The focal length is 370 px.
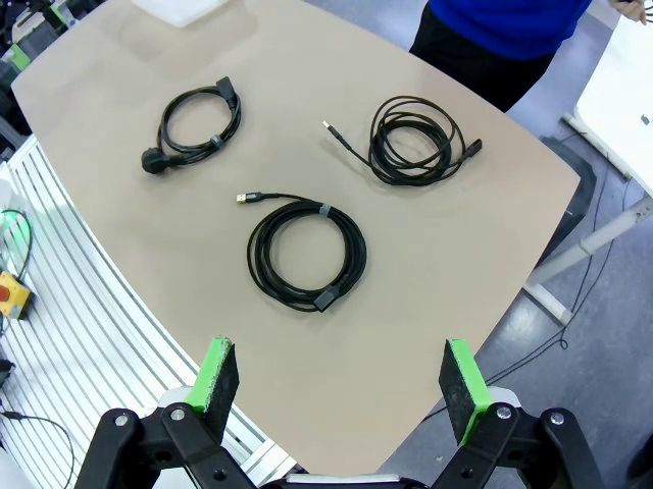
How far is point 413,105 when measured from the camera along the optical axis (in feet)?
1.796

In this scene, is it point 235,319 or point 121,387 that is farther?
point 121,387

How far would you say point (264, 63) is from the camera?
58.7 cm

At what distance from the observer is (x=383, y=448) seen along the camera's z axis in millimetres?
397

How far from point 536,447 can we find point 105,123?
73.6 centimetres

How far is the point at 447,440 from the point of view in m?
1.157

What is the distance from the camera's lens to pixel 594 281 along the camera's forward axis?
1.312 m

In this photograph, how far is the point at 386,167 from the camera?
0.501 meters

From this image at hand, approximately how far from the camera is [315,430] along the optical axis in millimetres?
406

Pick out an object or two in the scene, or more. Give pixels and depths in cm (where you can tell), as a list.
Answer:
- black cable [304,254]
- power cable [195,122]
- small coil [413,138]: 52.7 cm

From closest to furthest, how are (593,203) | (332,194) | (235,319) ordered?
(235,319)
(332,194)
(593,203)

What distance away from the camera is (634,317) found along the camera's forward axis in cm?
124.8

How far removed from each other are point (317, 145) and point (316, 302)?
0.239m

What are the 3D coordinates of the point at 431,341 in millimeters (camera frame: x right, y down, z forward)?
(127, 108, 436)

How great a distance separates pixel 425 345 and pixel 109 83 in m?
0.748

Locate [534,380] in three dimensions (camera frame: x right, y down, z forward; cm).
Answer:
(79.2, 48.6, 121.2)

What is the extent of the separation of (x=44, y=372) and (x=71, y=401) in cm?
9.8

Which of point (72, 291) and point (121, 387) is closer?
point (121, 387)
